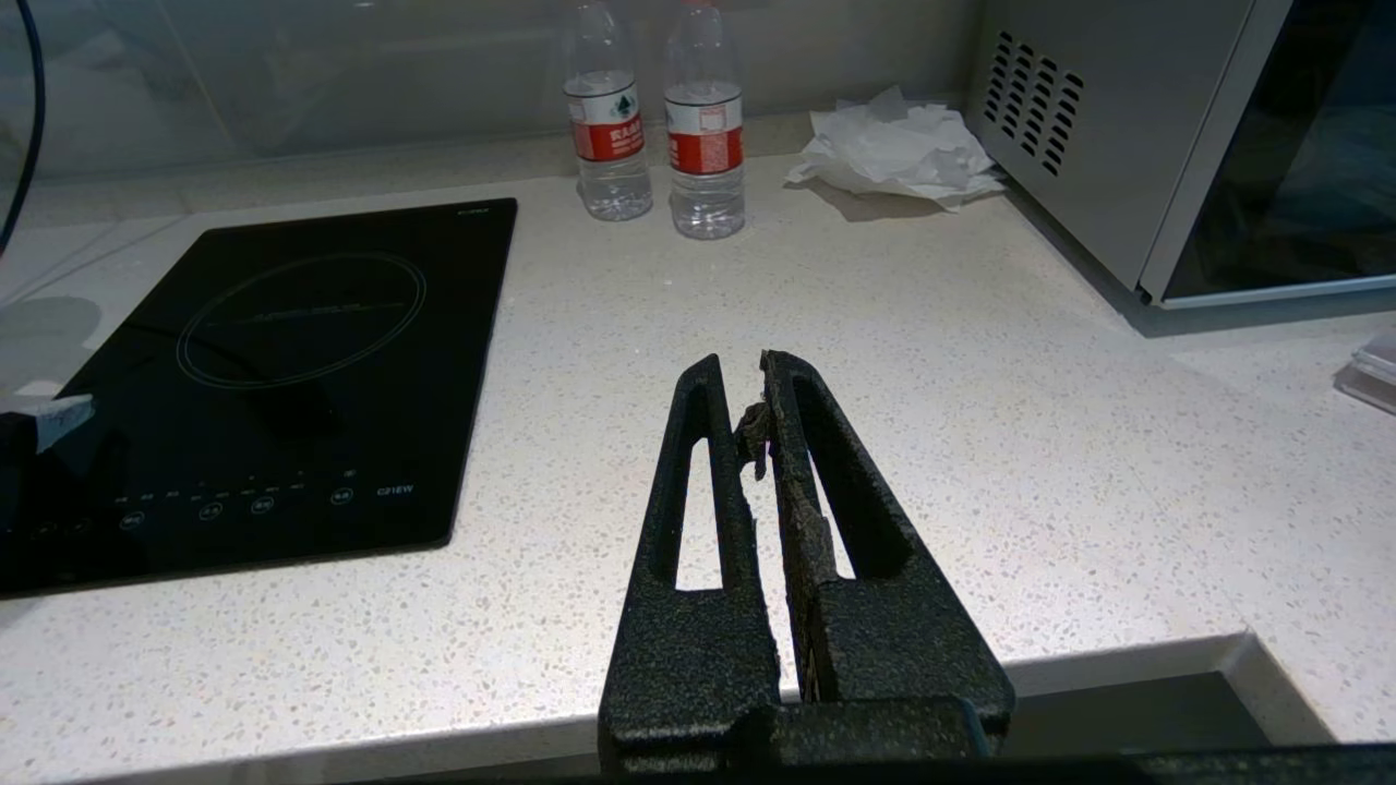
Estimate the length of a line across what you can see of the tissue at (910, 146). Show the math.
True span ≈ 17.2 cm
Endpoints: (814, 129), (991, 161)
Span in the image = sqrt((991 - 814)^2 + (161 - 129)^2) = 180 px
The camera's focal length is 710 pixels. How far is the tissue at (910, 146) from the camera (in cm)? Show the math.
Depth = focal length * true span / span in the image = 710 * 17.2 / 180 = 67.8 cm
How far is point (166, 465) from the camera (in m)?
0.44
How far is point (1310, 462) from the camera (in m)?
0.40
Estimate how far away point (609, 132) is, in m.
0.60
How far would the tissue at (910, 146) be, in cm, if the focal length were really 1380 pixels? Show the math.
Depth = focal length * true span / span in the image = 1380 * 17.2 / 180 = 131.9 cm
